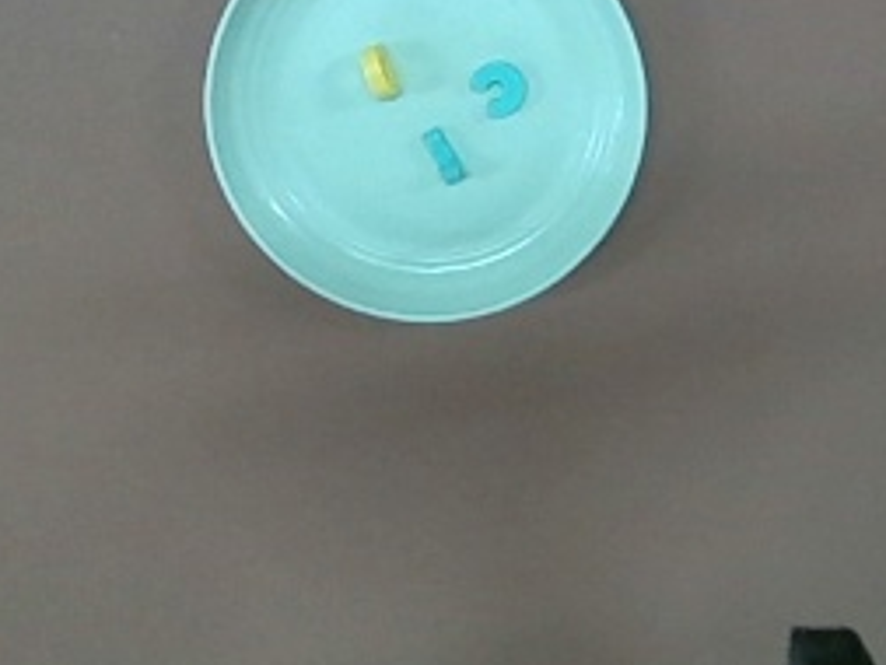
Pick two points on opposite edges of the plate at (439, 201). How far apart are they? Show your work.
Real span ≈ 19.8 cm
Edges: (204, 105), (646, 105)
Span in the image = 646 - 204 = 442 px
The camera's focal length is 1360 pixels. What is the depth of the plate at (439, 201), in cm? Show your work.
Depth = focal length * real span / span in the image = 1360 * 19.8 / 442 = 60.9 cm
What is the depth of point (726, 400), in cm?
66.2
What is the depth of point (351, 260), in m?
0.638
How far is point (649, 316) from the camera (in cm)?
65.4
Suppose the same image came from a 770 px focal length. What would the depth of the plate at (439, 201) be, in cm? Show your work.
Depth = focal length * real span / span in the image = 770 * 19.8 / 442 = 34.5 cm
